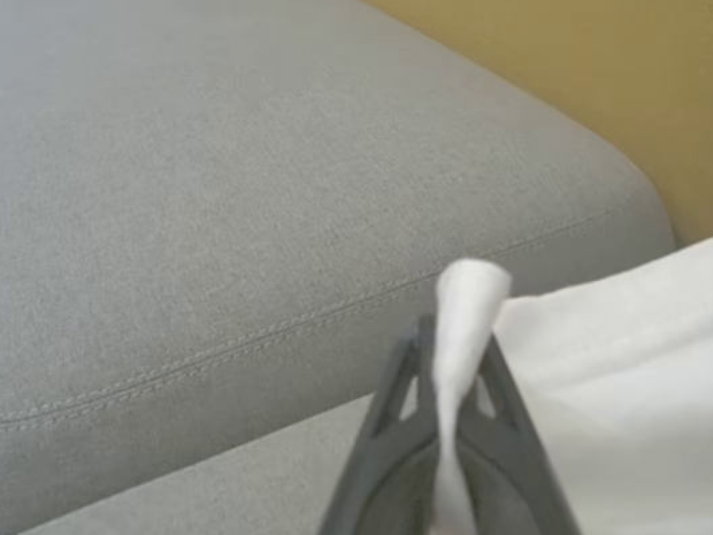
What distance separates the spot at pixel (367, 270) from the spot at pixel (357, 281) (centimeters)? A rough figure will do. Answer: Close to 1 cm.
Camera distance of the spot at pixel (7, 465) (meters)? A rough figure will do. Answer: The depth is 0.37 m.
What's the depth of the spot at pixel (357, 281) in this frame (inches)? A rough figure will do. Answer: 17 in, roughly.
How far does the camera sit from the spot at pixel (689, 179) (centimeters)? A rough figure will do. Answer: Its depth is about 55 cm.
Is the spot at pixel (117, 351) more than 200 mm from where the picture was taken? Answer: yes
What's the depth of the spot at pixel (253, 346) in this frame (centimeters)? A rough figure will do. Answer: Close to 40 cm.
